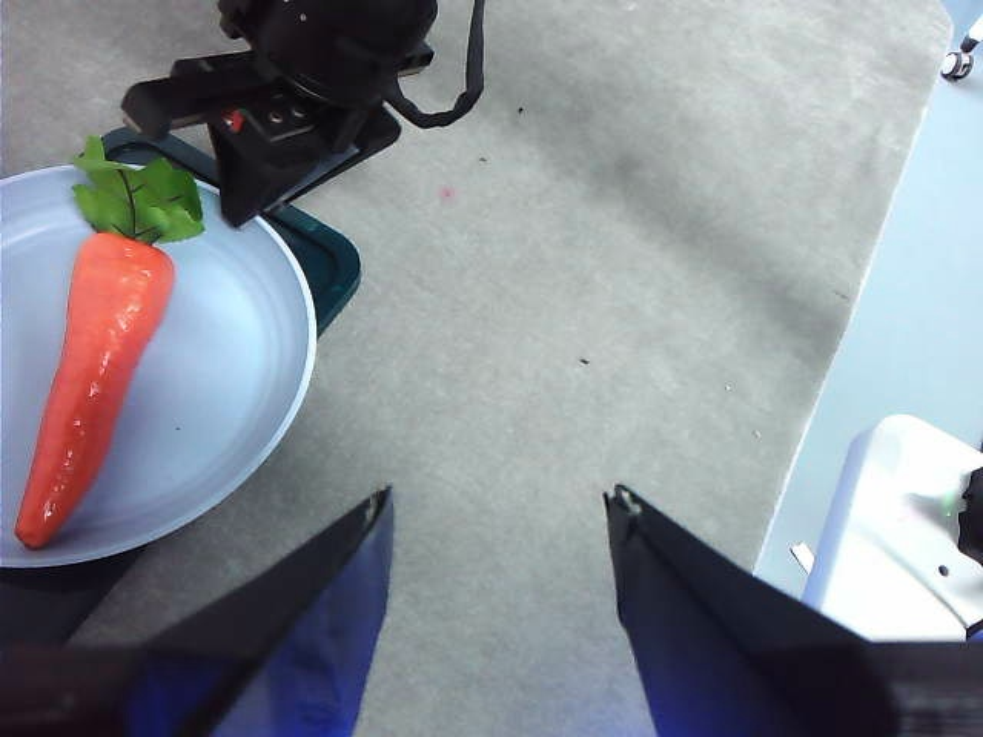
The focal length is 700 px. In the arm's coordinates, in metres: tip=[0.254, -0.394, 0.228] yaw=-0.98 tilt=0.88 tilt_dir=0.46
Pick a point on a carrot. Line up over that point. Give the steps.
Carrot: at (120, 275)
Where the gripper would land: (433, 672)
Error right in the image ≈ -0.148 m
Error up in the image ≈ 0.155 m
Image right, in the arm's axes = (cos(yaw), sin(yaw)) = (cos(-0.98), sin(-0.98)) = (0.557, -0.830)
Image up, in the arm's axes = (-sin(yaw), cos(yaw)) = (0.830, 0.557)
Move = error right × image right + error up × image up = -0.148 × (0.557, -0.830) + 0.155 × (0.830, 0.557) = (0.046, 0.209) m
Goal = tip + move = (0.254, -0.394) + (0.046, 0.209) = (0.300, -0.185) m
Length of the move = √(0.046² + 0.209²) = 0.214 m
Lined up to begin with (within 0.02 m)? 0.214 ≥ 0.02, so no
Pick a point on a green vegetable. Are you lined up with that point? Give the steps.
Green vegetable: at (148, 203)
Where the gripper would land: (433, 672)
Error right in the image ≈ -0.145 m
Error up in the image ≈ 0.196 m
Image right, in the arm's axes = (cos(yaw), sin(yaw)) = (cos(-0.98), sin(-0.98)) = (0.557, -0.830)
Image up, in the arm's axes = (-sin(yaw), cos(yaw)) = (0.830, 0.557)
Move = error right × image right + error up × image up = -0.145 × (0.557, -0.830) + 0.196 × (0.830, 0.557) = (0.082, 0.230) m
Goal = tip + move = (0.254, -0.394) + (0.082, 0.230) = (0.336, -0.164) m
Length of the move = √(0.082² + 0.230²) = 0.244 m
Lined up (within 0.02 m)? 0.244 ≥ 0.02, so no
